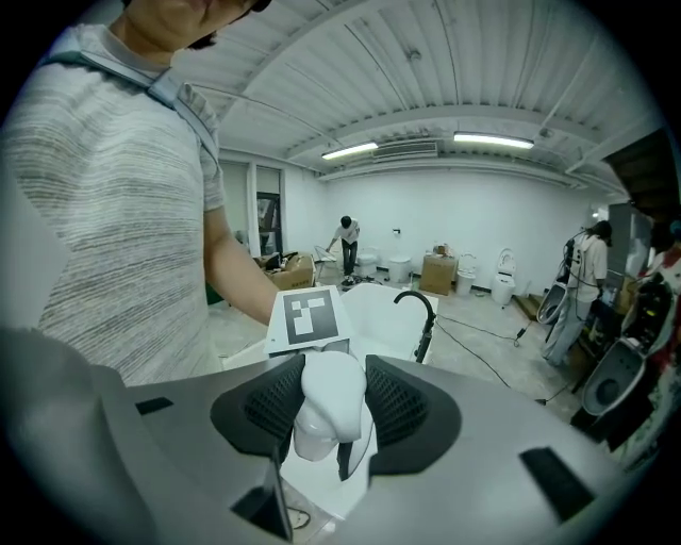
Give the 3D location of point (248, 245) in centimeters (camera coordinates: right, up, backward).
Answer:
(-197.2, 71.1, -331.5)

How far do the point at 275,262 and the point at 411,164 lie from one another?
3.28 metres

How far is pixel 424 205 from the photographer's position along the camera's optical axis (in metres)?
3.08

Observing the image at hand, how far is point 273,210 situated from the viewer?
3.63m

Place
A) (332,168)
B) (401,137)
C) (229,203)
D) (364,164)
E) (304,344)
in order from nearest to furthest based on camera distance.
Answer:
(304,344) → (401,137) → (229,203) → (364,164) → (332,168)

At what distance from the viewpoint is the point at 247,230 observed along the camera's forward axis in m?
3.23

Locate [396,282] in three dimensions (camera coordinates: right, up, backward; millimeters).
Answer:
(1292, -122, -3335)

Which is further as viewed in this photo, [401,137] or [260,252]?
[260,252]

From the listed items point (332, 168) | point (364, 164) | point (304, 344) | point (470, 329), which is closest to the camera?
point (304, 344)

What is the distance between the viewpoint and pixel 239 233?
3.11 metres

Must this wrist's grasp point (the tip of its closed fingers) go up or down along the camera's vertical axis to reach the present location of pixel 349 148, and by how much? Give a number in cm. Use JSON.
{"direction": "up", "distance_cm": 237.7}

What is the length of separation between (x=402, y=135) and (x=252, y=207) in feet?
10.78

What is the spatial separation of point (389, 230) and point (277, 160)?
319.2cm

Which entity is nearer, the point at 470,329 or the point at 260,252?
the point at 470,329

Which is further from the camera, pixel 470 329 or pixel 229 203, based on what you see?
pixel 229 203

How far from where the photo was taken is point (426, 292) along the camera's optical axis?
9.337ft

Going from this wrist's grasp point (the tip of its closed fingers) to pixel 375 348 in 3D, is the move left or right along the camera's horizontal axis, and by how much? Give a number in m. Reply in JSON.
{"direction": "right", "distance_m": 0.352}

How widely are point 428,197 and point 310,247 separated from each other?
3.24 metres

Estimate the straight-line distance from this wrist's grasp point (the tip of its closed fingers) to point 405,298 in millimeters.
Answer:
1384

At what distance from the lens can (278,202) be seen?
11.989ft

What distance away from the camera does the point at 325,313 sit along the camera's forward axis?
162 millimetres

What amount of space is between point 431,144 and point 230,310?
14.167 ft

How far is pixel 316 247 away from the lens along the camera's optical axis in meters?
4.33

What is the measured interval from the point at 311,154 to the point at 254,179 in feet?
4.64

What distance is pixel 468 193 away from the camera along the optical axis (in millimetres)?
2465

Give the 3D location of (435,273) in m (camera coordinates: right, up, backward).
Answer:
(1.851, 0.073, -2.714)

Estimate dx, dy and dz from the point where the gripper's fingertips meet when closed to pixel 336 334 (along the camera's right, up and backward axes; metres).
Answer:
(0.007, -0.005, -0.048)
